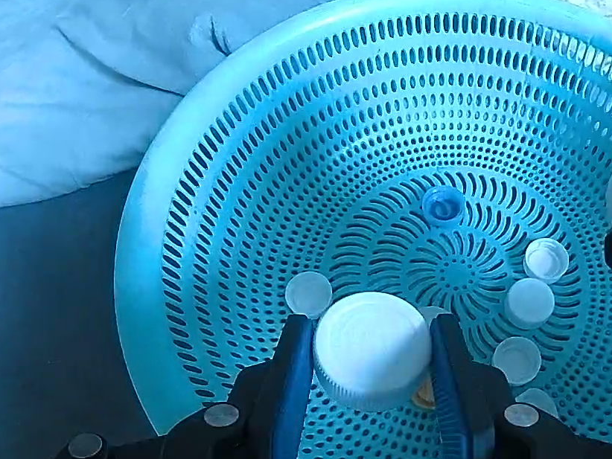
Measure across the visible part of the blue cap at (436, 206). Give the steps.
Physical size ≈ 3.5 cm
Edges: (418, 205), (465, 209)
Size in the image = √((465 - 418)² + (209 - 205)²) = 47 px
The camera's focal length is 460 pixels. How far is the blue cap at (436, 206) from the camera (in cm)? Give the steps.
Distance from the camera = focal length × physical size / size in the image = 460 × 3.5 / 47 = 34.3 cm
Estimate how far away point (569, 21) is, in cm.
28.2
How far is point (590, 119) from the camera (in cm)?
31.2
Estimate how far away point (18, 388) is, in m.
0.269
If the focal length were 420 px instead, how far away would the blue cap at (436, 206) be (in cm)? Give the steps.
Distance from the camera = focal length × physical size / size in the image = 420 × 3.5 / 47 = 31.3 cm
